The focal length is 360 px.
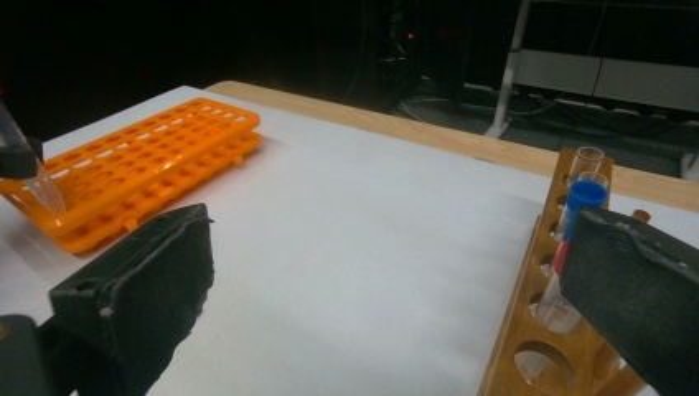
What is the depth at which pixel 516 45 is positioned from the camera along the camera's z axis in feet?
4.83

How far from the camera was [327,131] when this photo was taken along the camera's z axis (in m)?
0.50

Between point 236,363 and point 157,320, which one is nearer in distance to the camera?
point 157,320

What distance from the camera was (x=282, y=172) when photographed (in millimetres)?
422

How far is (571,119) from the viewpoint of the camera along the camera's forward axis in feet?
5.90

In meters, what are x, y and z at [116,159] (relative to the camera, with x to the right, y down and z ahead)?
(-0.245, -0.042, 0.376)

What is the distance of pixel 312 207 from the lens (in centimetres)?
37.0

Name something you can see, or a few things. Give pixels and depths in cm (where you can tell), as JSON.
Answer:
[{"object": "wooden rack", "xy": [528, 322], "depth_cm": 16.2}, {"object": "blue-capped tube", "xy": [581, 202]}]

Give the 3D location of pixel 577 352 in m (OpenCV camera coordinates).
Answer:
(0.097, 0.065, 0.149)

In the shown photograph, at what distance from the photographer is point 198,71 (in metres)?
1.40

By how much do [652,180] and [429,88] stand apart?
1884 millimetres

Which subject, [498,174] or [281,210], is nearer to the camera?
[281,210]

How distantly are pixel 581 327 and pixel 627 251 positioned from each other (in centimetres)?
11.3

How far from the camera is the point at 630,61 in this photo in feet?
4.37

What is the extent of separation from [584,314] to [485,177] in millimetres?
337

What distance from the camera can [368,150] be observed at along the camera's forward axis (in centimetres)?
45.2

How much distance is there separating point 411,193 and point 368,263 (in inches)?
4.20

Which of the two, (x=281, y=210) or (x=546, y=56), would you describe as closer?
(x=281, y=210)
